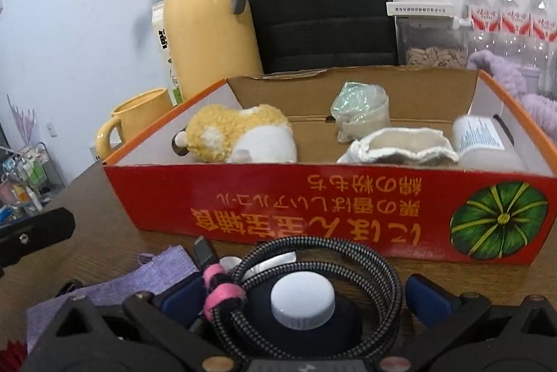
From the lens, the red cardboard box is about one hundred forty-eight millimetres away.
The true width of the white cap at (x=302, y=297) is twenty-eight millimetres.
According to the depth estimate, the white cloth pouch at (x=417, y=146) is one hundred forty-six millimetres from the camera.
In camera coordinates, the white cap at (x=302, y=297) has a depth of one hundred thirty-one millimetres.
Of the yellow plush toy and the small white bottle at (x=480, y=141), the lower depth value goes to the small white bottle.
